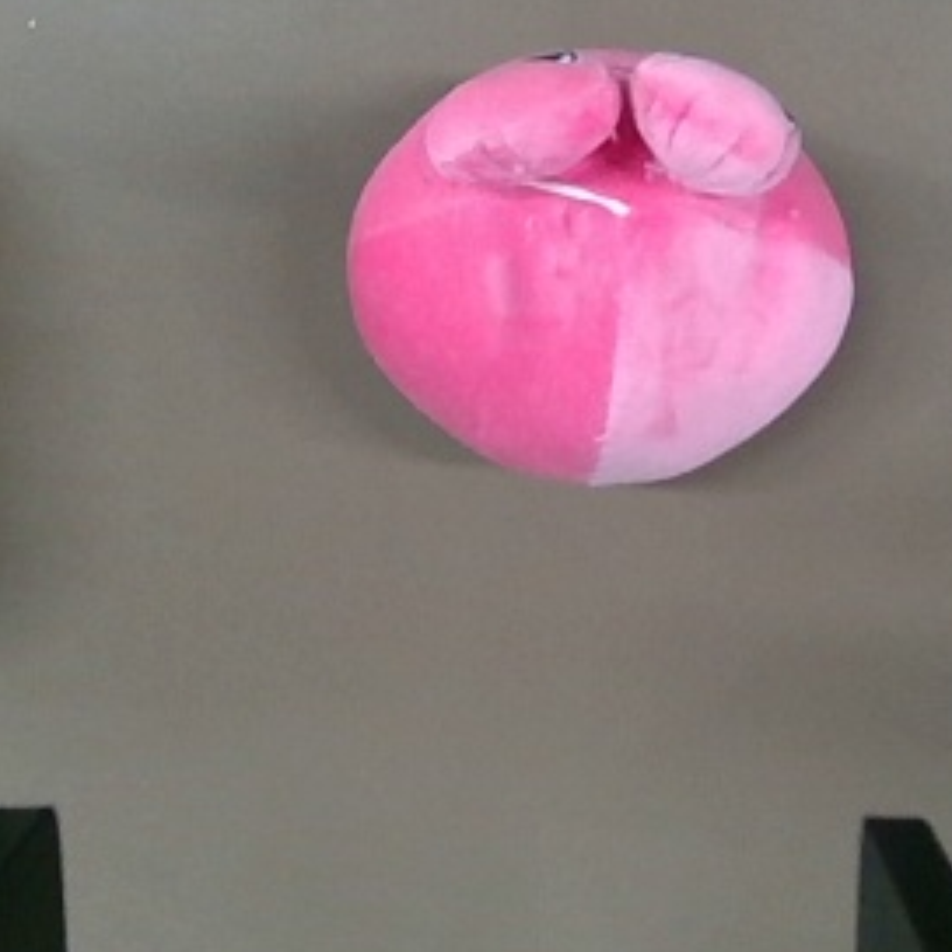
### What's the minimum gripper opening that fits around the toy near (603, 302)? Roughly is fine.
18 cm

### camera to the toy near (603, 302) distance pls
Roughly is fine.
45 cm

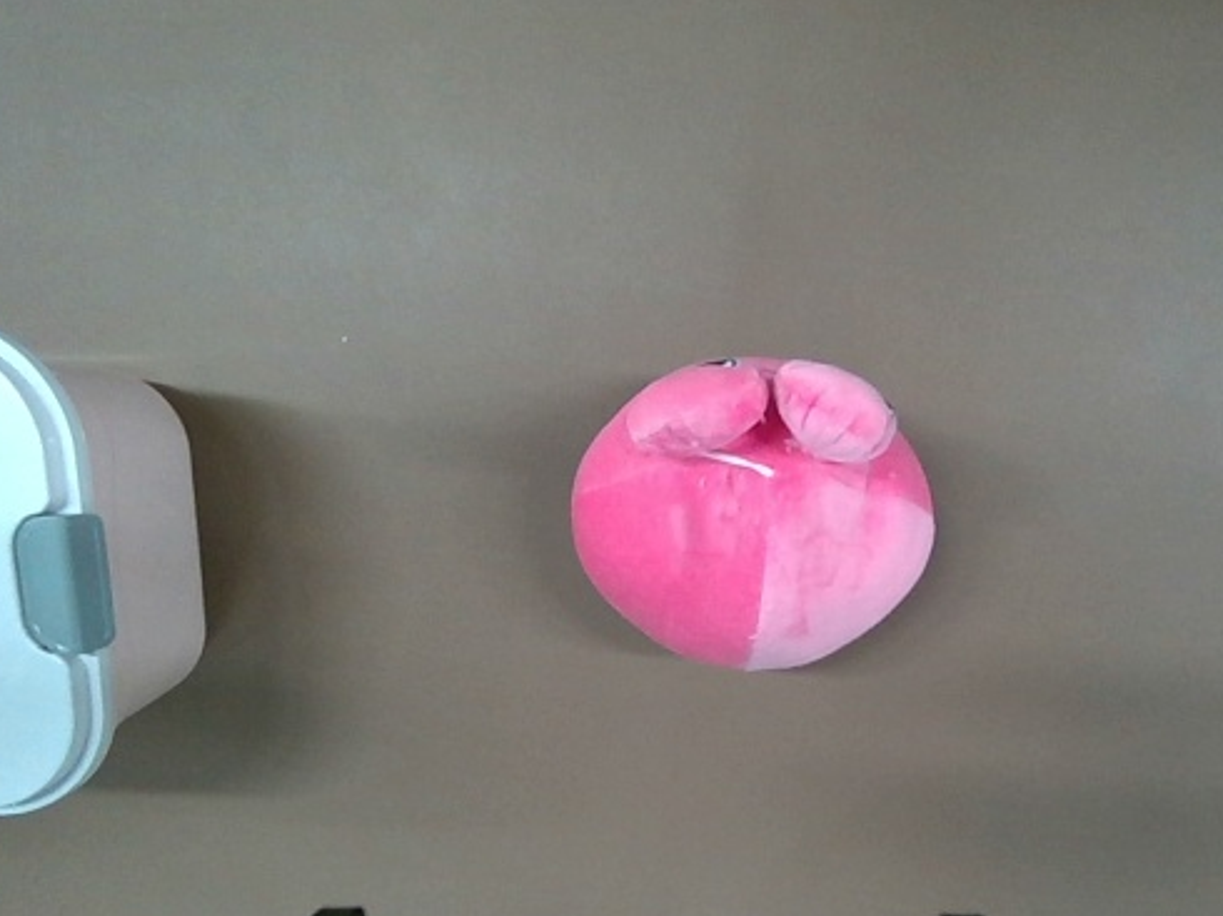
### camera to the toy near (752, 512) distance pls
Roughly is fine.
44 cm

